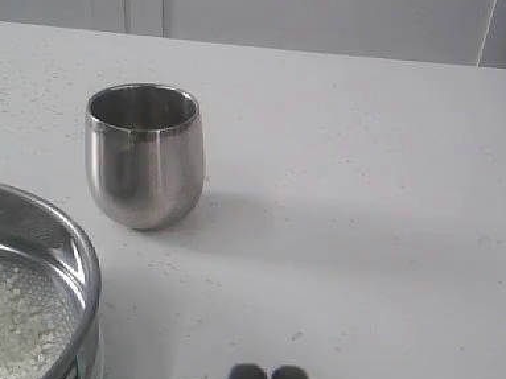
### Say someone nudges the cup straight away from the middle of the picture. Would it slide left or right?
left

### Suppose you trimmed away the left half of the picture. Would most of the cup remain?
no

